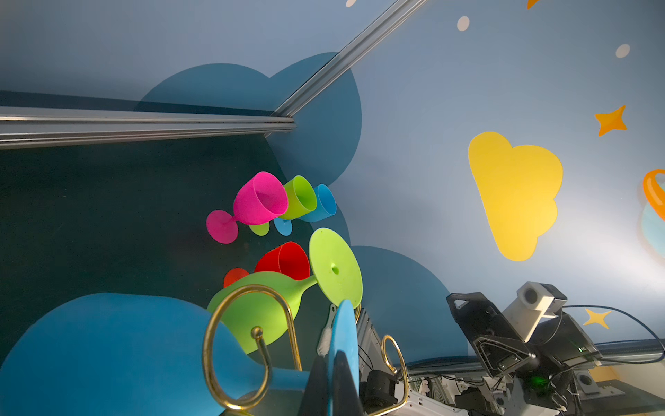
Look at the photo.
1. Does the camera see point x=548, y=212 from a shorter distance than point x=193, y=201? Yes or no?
no
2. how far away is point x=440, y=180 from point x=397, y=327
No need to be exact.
0.55 metres
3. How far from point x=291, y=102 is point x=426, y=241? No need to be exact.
0.59 metres
